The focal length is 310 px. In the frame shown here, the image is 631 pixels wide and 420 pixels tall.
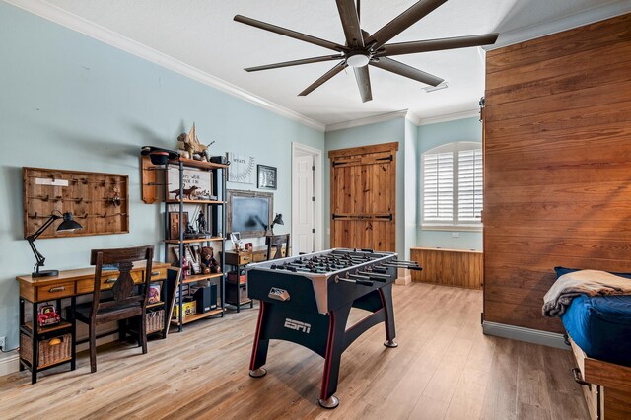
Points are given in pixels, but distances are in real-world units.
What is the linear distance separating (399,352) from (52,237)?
3244mm

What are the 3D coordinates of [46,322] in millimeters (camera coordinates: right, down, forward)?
(-2097, 881, 2445)

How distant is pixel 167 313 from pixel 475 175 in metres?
5.15

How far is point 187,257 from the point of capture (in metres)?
3.63

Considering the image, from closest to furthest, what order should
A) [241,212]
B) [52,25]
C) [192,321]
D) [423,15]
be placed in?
[423,15] < [52,25] < [192,321] < [241,212]

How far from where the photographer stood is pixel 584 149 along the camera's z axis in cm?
280

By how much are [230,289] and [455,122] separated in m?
4.79

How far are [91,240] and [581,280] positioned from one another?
4072 millimetres

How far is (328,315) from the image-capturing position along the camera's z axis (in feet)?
7.25

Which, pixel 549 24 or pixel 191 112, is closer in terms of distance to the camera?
pixel 549 24

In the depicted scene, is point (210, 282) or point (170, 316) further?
point (210, 282)

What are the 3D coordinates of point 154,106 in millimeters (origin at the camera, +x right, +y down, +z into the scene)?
(-1812, -1158, 3521)

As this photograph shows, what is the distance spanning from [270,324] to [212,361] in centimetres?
68

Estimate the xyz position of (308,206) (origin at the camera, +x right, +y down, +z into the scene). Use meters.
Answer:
(-0.14, -0.07, 6.11)

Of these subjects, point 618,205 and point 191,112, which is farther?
point 191,112

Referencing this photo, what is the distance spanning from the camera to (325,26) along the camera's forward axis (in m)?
3.01

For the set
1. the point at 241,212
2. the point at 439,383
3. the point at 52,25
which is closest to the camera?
the point at 439,383

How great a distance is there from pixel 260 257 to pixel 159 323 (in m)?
1.57

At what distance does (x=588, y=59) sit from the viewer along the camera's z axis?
279 centimetres

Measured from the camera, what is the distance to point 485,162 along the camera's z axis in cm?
327

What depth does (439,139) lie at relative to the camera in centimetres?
587

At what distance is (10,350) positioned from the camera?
98.8 inches

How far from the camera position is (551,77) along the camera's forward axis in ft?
9.65
